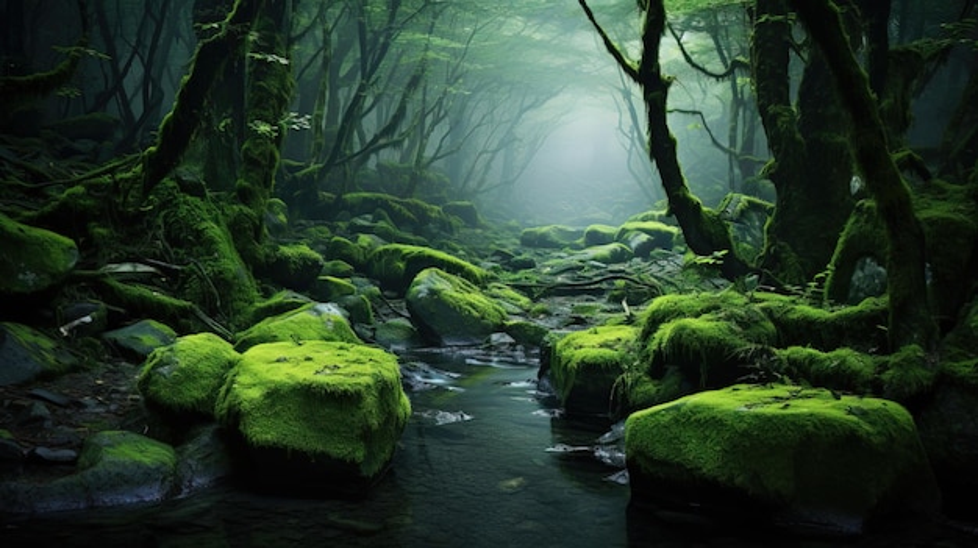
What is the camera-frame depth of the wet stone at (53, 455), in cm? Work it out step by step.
Edges: (29, 452), (77, 456)
True size across the line of sight ≈ 31.3 cm
Apparent size = √((77 − 29)² + (456 − 452)²) = 48 px
Focal length ≈ 670 px
Depth = focal length × true size / apparent size = 670 × 31.3 / 48 = 436.9 cm
